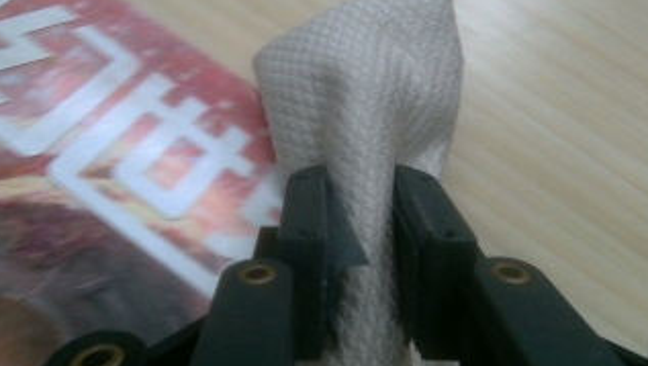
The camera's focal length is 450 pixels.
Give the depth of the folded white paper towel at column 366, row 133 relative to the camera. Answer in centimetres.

Estimated at 8.3 centimetres.

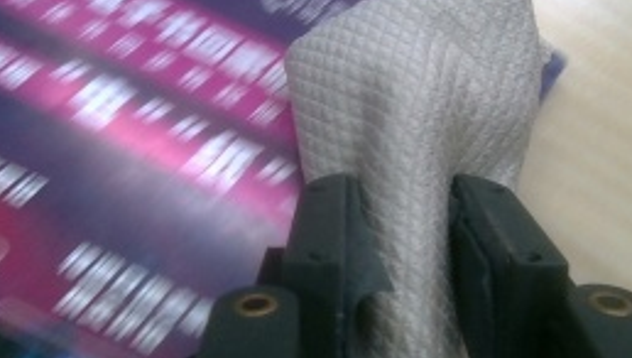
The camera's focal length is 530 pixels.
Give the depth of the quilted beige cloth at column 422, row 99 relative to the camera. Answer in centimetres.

Estimated at 9.3 centimetres.

